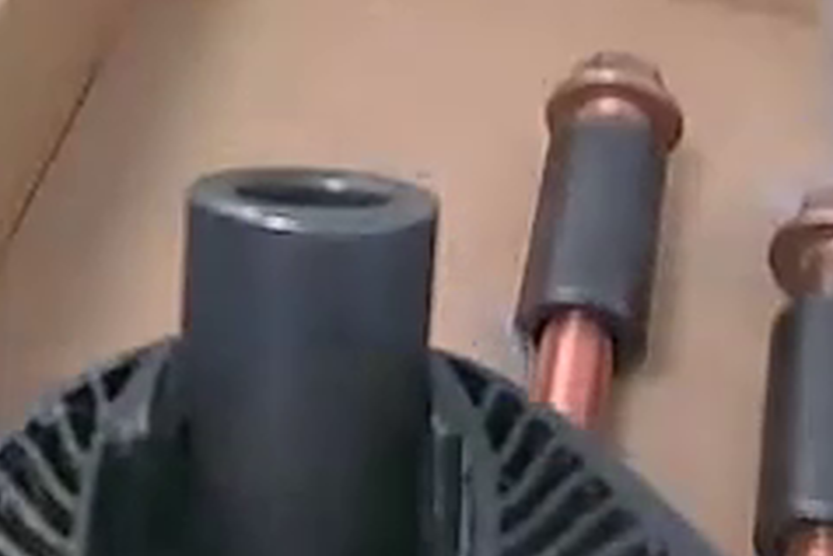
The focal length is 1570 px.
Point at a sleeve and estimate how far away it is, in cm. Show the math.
Pixel: (299, 540)
Edge pixels: (178, 428), (430, 435)
Size in pixels = √((430 - 178)² + (435 - 428)²) = 252 px
True size ≈ 1.9 cm
Depth = focal length × true size / size in pixels = 1570 × 1.9 / 252 = 11.8 cm
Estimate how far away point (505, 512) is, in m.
0.103
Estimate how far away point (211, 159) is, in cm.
24.3
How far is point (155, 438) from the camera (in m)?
0.113
